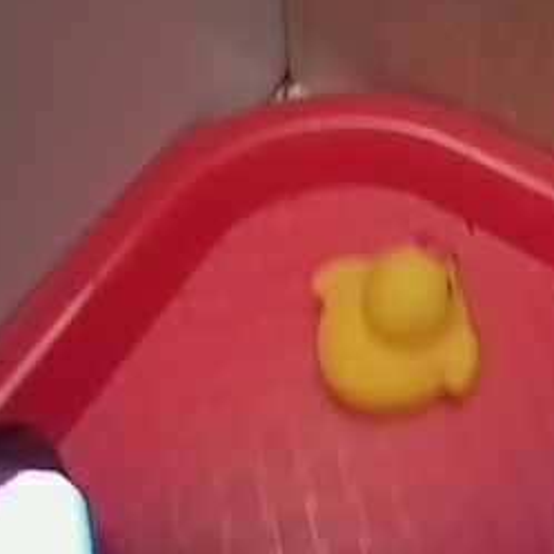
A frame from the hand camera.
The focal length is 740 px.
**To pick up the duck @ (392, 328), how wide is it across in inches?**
1.2 inches

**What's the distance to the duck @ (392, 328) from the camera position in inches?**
5.6 inches

